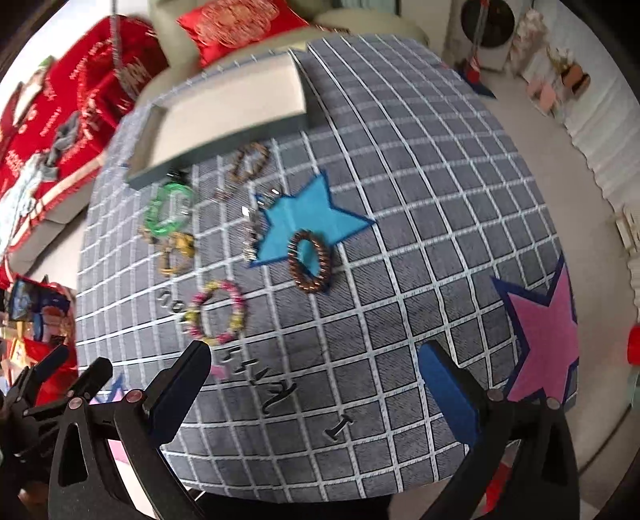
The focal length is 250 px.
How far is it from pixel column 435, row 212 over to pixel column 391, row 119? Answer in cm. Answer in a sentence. The segment joining pixel column 435, row 212 and pixel column 391, row 119 has a length of 13.9 cm.
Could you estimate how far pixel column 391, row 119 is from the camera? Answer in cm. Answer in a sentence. From where the picture was taken, pixel column 391, row 119 is about 25.5 cm away.
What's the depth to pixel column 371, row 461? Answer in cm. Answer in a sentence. The camera depth at pixel column 371, row 461 is 17.0 cm.
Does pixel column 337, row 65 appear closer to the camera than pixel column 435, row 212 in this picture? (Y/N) N
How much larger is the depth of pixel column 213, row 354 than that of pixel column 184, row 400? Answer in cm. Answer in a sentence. The distance from the camera to pixel column 213, row 354 exceeds that to pixel column 184, row 400 by 13.7 cm.
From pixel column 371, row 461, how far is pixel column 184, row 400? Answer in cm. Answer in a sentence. The estimated distance from pixel column 184, row 400 to pixel column 371, row 461 is 18.3 cm.
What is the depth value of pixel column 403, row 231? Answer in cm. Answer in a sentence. Pixel column 403, row 231 appears at a camera distance of 21.9 cm.
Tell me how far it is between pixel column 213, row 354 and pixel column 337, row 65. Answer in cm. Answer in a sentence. A straight line from pixel column 213, row 354 to pixel column 337, row 65 would be 46.0 cm long.
